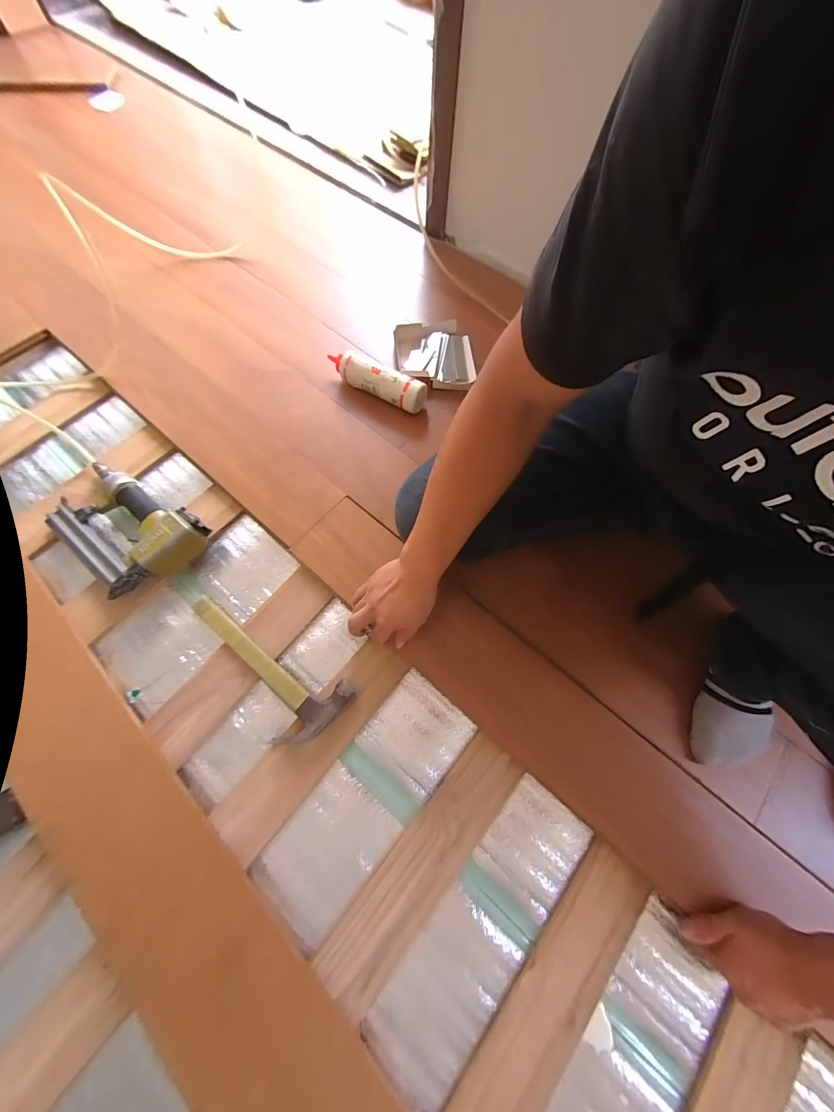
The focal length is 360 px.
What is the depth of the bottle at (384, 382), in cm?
70.3
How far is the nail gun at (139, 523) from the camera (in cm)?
60.6
